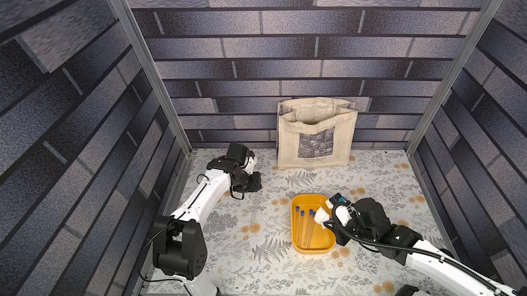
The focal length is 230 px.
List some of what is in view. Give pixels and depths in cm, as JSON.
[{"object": "beige canvas tote bag", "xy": [311, 132], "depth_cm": 94.9}]
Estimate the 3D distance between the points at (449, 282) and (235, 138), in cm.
104.5
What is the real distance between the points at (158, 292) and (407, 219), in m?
0.993
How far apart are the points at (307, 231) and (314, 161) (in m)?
0.349
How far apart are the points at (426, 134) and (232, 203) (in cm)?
99.4
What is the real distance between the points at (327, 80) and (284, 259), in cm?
75.3
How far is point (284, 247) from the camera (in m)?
0.903
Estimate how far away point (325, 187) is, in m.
1.088
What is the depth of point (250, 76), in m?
0.966
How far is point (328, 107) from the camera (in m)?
1.065
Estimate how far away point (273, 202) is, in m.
1.033
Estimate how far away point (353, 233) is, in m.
0.658
